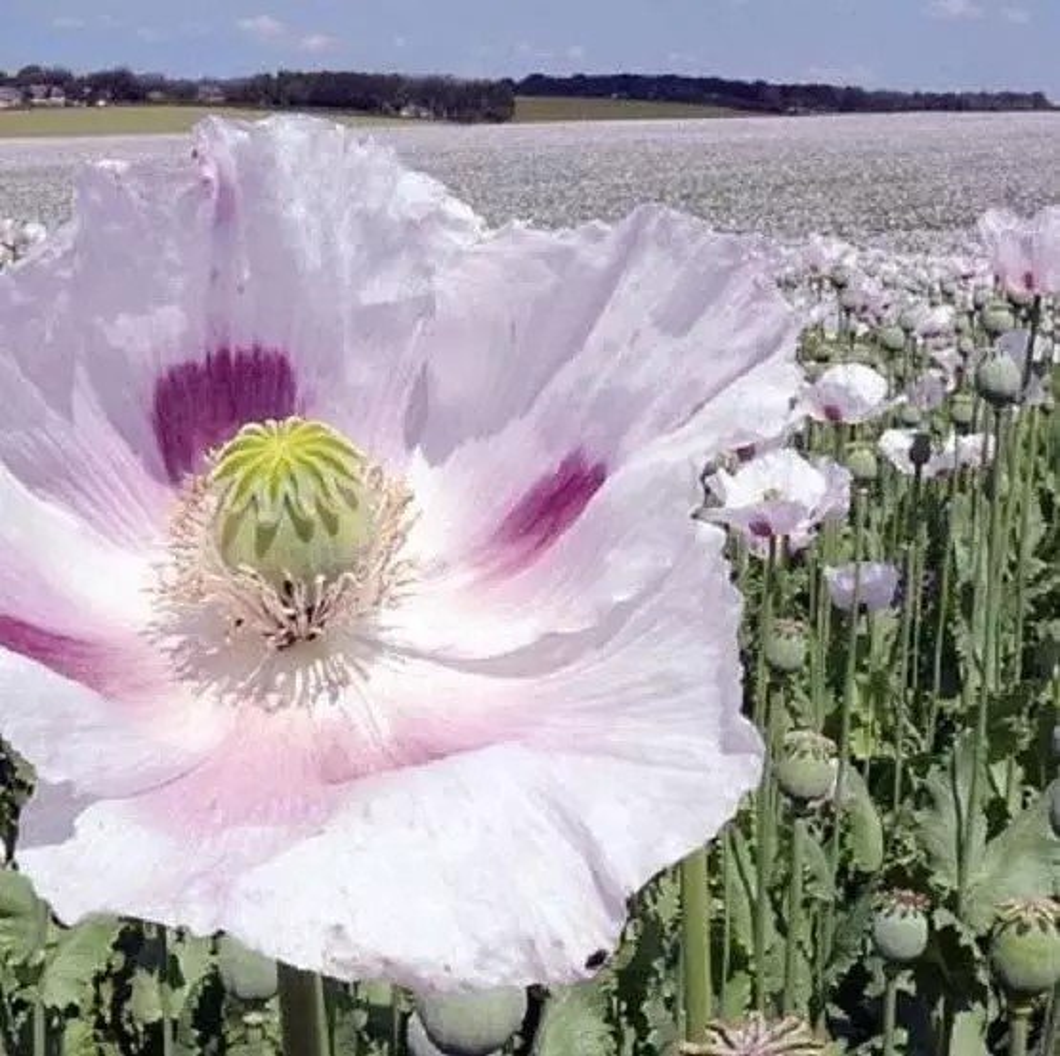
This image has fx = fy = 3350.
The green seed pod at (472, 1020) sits 91.9 cm from the camera.
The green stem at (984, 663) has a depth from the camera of 165.0 cm.
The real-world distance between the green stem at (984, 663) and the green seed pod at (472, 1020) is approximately 77.2 cm.
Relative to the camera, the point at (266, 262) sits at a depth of 86.3 cm.
